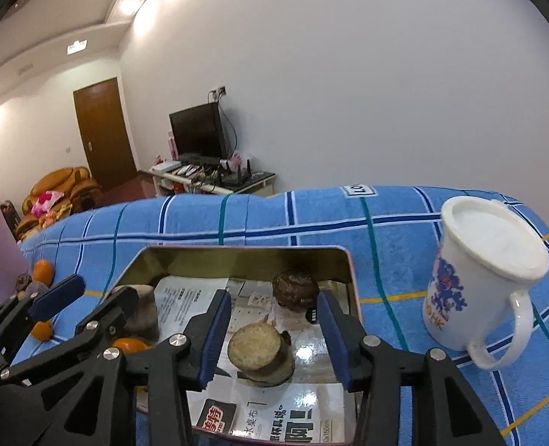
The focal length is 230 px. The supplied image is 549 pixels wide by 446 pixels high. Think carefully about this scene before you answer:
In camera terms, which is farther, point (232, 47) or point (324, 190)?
point (232, 47)

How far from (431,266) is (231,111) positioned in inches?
67.07

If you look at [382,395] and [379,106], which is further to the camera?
[379,106]

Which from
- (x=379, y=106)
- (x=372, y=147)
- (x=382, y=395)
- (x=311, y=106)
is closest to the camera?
(x=382, y=395)

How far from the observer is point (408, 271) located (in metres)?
0.198

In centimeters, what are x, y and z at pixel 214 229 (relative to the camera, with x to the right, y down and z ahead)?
(-6.5, 0.7, 24.5)

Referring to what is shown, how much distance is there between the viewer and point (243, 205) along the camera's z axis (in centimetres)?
25.8

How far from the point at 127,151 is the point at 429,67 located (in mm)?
4578

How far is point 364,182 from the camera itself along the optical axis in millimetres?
1148

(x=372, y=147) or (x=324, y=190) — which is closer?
(x=324, y=190)

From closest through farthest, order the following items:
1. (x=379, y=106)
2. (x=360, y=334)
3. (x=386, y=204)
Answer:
(x=360, y=334) → (x=386, y=204) → (x=379, y=106)

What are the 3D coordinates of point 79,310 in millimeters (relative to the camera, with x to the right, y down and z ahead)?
(-240, 103, 194)

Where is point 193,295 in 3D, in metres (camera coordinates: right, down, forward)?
(-0.080, 0.071, 0.211)

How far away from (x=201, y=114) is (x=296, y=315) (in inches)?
69.57

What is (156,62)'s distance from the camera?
199.7 centimetres

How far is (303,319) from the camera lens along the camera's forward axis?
0.588 feet

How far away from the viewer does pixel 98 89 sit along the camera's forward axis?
2.765 m

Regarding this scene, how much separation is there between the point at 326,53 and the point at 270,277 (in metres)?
1.200

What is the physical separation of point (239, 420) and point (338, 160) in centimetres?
124.4

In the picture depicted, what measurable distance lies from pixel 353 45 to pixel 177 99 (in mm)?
1853

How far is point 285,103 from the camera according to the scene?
125.3cm

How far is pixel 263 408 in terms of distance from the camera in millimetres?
116

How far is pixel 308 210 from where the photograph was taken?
0.237 metres
